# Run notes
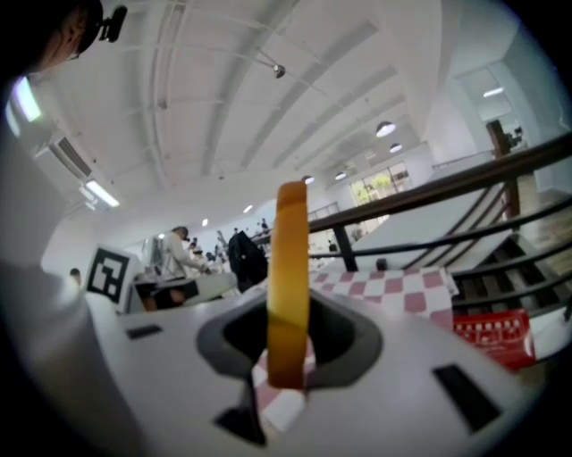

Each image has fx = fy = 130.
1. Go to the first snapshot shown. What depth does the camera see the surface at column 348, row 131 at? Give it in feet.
13.3 ft
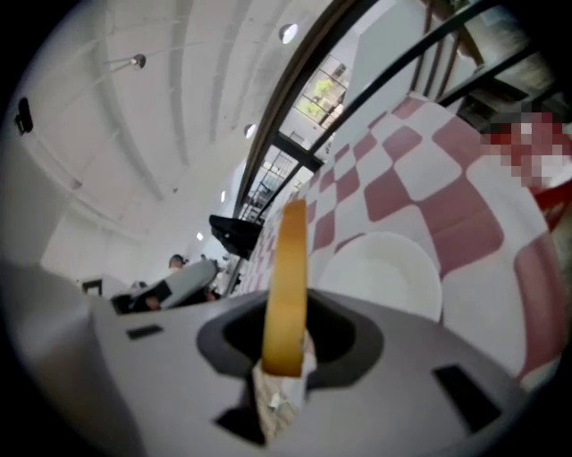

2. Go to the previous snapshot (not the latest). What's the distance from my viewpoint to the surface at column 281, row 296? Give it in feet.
0.2 ft
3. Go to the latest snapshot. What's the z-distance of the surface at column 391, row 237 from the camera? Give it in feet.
0.4 ft
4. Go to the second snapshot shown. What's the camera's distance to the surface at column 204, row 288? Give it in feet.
0.4 ft
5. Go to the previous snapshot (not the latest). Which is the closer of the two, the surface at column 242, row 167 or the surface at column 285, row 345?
the surface at column 285, row 345
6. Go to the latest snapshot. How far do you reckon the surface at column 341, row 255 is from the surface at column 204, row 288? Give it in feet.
0.6 ft
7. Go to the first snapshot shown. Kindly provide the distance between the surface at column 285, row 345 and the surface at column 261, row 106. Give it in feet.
12.5 ft
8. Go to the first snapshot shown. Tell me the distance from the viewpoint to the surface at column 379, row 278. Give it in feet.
1.5 ft
